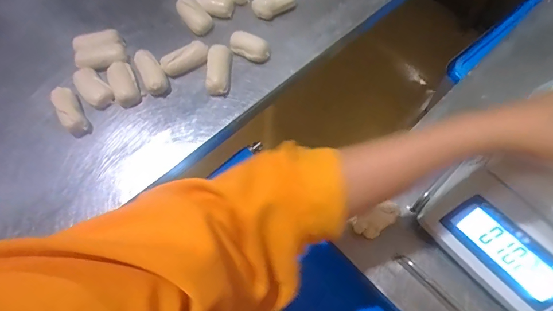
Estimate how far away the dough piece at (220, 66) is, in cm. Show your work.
Edges: (220, 44), (217, 96)
Real span ≈ 9.9 cm
Apparent span = √((220 − 217)² + (96 − 44)²) = 52 px
Focal length ≈ 340 px
Distance = focal length × real span ÷ apparent span = 340 × 9.9 ÷ 52 = 64.7 cm
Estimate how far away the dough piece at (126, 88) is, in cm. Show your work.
Edges: (115, 62), (131, 107)
Real span ≈ 9.0 cm
Apparent span = √((131 − 115)² + (107 − 62)²) = 48 px
Distance = focal length × real span ÷ apparent span = 340 × 9.0 ÷ 48 = 63.8 cm
